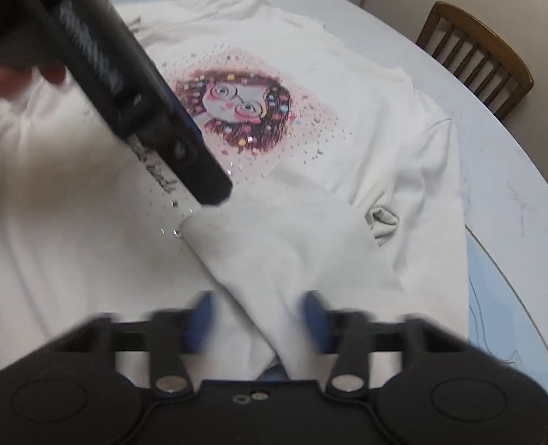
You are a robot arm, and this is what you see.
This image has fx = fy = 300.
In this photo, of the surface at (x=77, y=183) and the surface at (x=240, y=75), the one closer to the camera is the surface at (x=77, y=183).
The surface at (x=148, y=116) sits 3.5in from the camera.
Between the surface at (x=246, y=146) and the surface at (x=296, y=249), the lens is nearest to the surface at (x=296, y=249).
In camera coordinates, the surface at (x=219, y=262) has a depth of 7.4in.
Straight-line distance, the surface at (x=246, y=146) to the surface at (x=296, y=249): 4.0in.
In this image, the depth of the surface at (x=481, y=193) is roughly 11.4in.
